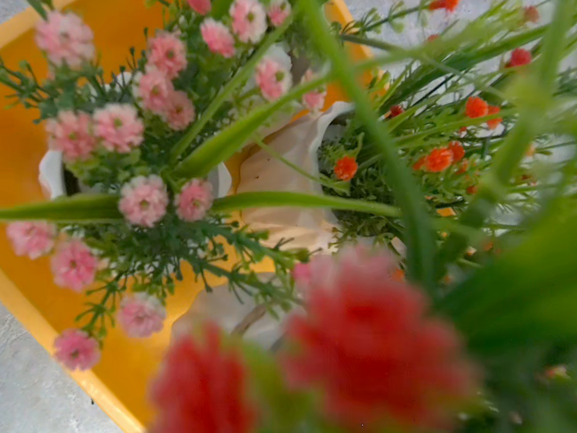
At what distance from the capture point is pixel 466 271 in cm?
6.4

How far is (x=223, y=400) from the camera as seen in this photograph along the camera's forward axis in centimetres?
3.8

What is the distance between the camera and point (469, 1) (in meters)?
0.448

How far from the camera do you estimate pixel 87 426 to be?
7.52 inches

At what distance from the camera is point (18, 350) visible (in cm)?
17.1

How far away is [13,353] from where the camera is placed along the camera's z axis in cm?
17.0

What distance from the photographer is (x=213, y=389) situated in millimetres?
39
